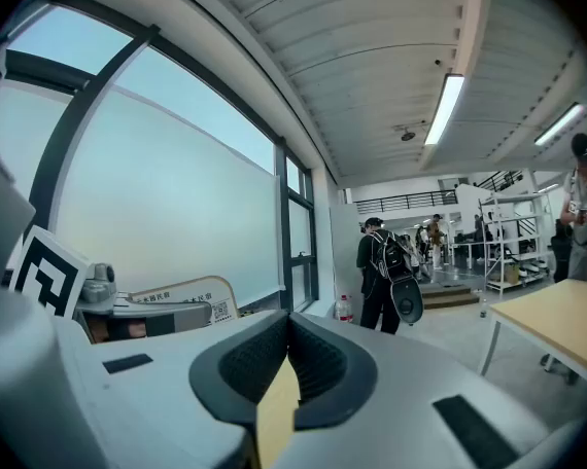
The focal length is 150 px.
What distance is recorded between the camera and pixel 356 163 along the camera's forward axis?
2.911 meters

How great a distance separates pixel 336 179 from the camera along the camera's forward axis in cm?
333.4

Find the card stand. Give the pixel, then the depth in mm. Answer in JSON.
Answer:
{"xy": [185, 295], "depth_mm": 146}

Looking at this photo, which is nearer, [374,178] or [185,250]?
[185,250]

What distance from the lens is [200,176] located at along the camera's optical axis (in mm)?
870

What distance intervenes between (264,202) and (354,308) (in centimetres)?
188.5

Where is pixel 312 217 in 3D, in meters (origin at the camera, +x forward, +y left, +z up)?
(2.462, -0.304, 0.272)

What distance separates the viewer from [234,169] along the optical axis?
3.755ft

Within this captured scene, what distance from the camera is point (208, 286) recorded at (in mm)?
163

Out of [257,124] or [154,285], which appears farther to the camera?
[257,124]

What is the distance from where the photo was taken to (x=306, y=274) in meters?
2.322

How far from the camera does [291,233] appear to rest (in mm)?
1897

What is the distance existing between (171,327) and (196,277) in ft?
2.771

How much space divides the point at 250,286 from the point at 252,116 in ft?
5.420

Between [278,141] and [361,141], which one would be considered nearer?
[278,141]

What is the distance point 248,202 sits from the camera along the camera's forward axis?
4.199 feet

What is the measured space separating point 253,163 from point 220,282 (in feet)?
4.654

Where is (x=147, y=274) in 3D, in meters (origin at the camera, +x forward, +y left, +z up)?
(0.557, 0.686, -0.187)
